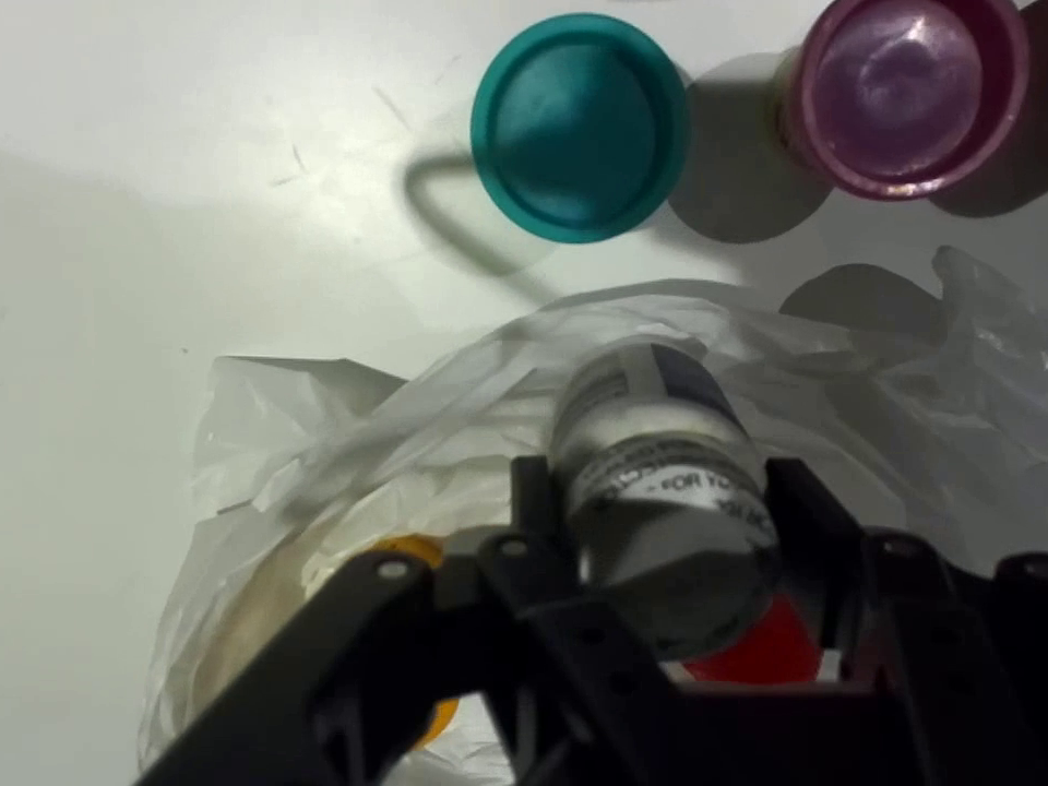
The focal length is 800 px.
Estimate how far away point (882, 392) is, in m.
0.241
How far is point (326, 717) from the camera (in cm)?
9.0
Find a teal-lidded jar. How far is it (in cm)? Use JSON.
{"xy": [580, 127], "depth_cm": 19.0}
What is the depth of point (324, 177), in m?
0.246
